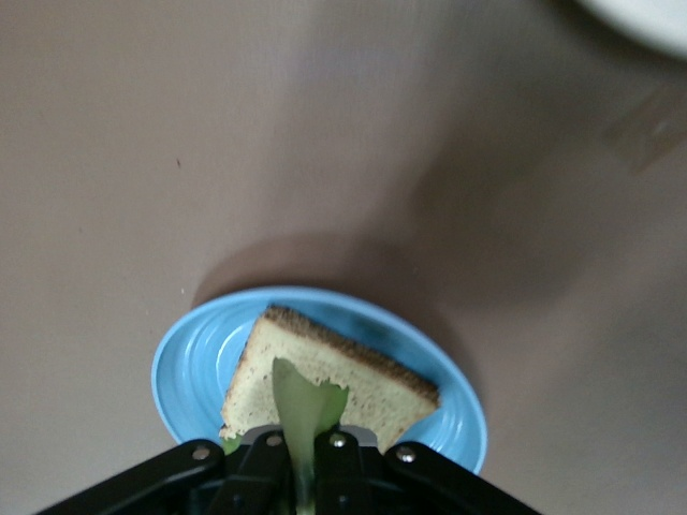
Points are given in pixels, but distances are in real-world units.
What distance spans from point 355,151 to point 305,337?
0.093m

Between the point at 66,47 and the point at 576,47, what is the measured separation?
21.2cm

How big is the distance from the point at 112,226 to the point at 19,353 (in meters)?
0.165

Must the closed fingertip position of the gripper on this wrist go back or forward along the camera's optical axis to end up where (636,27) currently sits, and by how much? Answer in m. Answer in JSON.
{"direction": "back", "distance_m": 0.041}

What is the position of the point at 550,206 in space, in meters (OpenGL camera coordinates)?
(0.088, 0.023, -0.179)

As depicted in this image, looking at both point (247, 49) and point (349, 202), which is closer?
point (247, 49)

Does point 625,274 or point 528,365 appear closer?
point 625,274

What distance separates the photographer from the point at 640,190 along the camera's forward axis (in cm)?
16.8

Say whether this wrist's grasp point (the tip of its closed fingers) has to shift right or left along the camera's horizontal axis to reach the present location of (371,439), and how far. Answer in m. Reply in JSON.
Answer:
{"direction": "right", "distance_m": 0.020}

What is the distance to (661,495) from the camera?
9.99 inches

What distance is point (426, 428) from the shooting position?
0.785 ft

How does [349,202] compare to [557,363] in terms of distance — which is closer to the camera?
[349,202]

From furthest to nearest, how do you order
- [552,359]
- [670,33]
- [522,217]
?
[552,359] > [522,217] > [670,33]

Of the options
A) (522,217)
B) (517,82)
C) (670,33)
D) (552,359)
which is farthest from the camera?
(552,359)

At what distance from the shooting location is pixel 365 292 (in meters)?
0.221

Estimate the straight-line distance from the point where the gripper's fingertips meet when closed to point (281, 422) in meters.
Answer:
0.037

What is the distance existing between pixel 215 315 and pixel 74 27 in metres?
0.146

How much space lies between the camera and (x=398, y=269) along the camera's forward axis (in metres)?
0.210

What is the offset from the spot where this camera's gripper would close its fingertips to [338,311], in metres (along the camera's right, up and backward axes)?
(0.007, 0.034, -0.044)

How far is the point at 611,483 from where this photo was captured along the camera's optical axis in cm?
25.8

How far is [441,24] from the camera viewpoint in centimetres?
15.1

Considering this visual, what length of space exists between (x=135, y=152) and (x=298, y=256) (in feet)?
0.314

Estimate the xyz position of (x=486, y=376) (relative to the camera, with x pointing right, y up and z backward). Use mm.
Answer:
(79, -66, -234)

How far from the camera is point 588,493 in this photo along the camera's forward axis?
0.873 feet

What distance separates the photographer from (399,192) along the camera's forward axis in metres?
0.189

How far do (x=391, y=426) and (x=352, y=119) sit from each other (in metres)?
0.163

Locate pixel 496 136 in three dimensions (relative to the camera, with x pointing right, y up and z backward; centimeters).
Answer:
(6.1, 5.0, -16.8)
